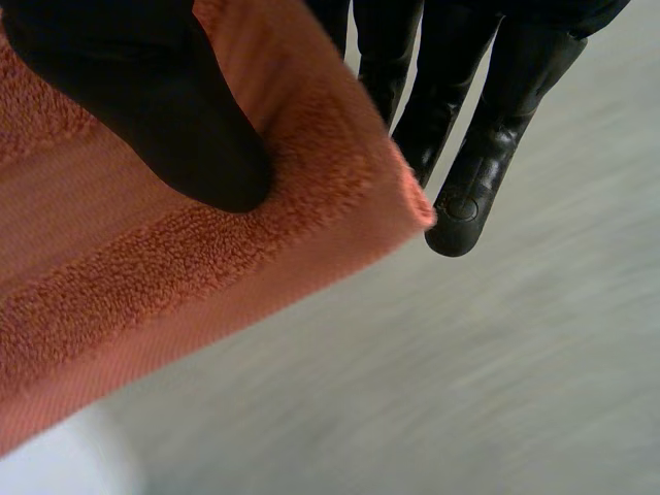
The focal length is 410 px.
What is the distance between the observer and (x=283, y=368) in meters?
0.575

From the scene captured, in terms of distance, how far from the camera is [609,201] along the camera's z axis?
542mm

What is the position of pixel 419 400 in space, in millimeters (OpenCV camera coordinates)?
(134, 226, 584)

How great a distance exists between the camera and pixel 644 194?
54.0 cm

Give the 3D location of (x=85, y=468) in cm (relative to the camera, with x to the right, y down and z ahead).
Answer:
(-30.9, 28.8, 51.5)

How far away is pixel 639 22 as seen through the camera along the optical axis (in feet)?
1.620

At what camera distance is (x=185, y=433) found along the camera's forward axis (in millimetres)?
576

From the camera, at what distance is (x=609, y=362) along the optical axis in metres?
0.576

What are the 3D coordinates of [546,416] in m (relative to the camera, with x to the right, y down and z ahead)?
(0.320, 0.251, 0.587)

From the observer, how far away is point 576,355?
576 millimetres

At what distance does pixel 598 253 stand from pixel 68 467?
74.0 centimetres

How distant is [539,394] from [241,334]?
1.432 feet

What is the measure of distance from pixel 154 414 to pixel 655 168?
29.81 inches

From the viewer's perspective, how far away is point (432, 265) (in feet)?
1.831

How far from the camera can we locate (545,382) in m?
0.581

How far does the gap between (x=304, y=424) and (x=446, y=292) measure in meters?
0.277

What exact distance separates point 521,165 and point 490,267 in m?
0.142
